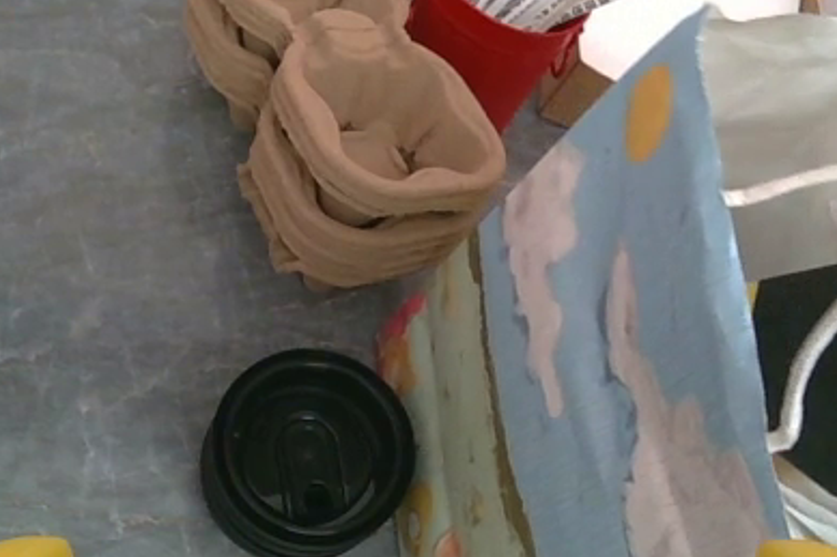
> Would a ruler show the black lid as wider than 21 centimetres?
1. Yes 2. No
2. No
> What's the camera's distance to the black lid?
1. 38.3 centimetres 2. 20.4 centimetres
1. 38.3 centimetres
> Find the distance between the red bucket and the camera.
1. 47.3 centimetres 2. 76.6 centimetres
1. 47.3 centimetres
